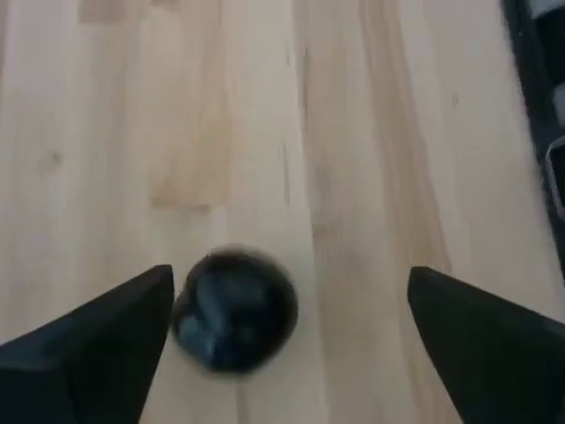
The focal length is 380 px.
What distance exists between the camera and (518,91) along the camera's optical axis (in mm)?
246

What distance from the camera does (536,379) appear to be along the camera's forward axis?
0.221 ft

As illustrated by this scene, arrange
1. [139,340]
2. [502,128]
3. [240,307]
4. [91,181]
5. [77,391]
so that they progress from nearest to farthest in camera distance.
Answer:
[77,391] < [139,340] < [240,307] < [91,181] < [502,128]

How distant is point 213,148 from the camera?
0.711 feet

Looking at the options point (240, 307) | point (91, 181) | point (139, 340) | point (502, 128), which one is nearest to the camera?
point (139, 340)

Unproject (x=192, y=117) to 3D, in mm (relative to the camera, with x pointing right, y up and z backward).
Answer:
(-53, 55, -219)

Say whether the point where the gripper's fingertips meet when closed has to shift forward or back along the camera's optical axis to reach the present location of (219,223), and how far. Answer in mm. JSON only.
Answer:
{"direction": "forward", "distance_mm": 98}

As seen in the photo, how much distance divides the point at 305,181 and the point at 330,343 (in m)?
0.088

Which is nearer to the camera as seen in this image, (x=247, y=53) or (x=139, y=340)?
(x=139, y=340)

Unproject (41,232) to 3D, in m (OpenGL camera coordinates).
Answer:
(-0.129, -0.011, -0.196)

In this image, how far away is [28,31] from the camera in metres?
0.219

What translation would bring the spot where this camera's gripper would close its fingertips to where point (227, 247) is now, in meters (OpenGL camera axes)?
(-0.033, 0.001, -0.096)

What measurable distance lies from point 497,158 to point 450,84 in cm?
5.3

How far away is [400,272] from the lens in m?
0.213

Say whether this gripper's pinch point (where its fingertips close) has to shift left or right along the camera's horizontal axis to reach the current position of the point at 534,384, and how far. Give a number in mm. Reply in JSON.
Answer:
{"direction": "right", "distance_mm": 40}

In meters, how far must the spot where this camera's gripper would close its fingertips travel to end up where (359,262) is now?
0.109

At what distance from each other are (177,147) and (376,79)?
127 mm

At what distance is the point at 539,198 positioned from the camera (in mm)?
231

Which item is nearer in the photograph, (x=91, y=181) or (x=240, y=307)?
(x=240, y=307)

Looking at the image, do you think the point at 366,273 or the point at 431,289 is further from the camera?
the point at 366,273

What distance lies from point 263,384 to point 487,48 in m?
0.244

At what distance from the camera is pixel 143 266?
0.198 m

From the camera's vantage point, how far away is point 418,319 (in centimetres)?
10.2

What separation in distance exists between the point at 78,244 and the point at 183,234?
0.183 ft

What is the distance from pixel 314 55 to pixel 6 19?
18.8 cm

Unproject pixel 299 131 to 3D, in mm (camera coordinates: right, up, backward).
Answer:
(10, 47, -224)

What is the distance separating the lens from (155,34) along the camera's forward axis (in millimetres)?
228
